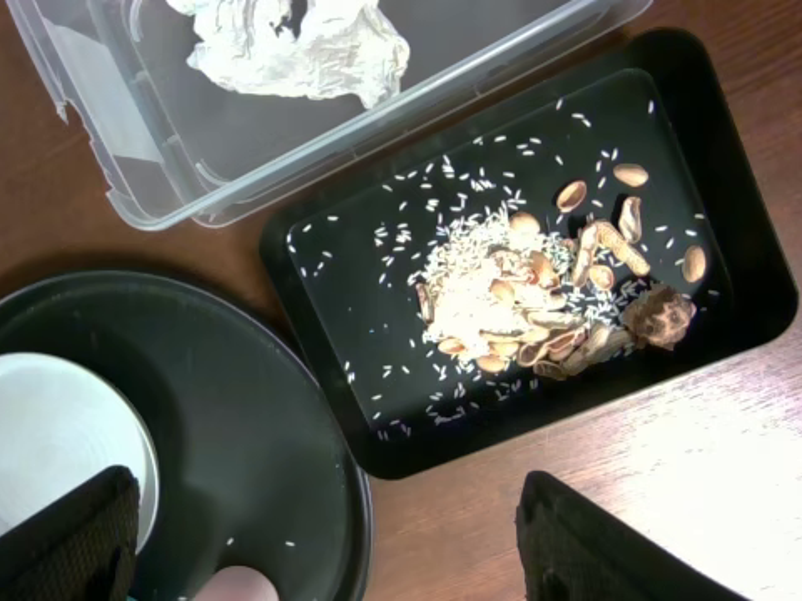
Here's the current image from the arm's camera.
> Do we move right or left to line up with the pale plate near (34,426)?
a: left
b: right
a: left
> Is the pale plate still farther away than 38 cm along the line the tool tip is pointing?
a: No
b: Yes
a: No
